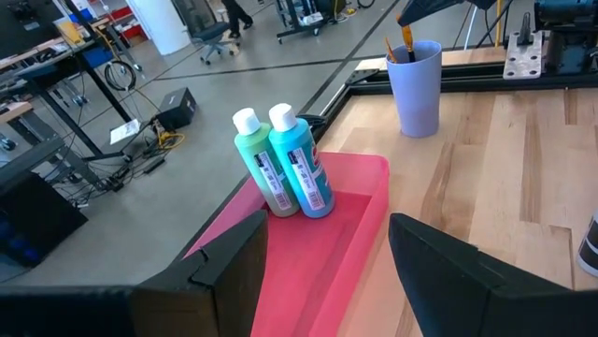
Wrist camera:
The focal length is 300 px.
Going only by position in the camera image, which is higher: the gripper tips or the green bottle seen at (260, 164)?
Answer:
the green bottle seen at (260, 164)
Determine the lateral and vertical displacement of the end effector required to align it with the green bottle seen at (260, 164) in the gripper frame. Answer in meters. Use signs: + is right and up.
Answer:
(-0.063, -0.066)
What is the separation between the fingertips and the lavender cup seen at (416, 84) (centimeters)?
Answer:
37.7
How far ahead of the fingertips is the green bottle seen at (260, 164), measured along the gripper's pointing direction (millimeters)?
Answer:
263
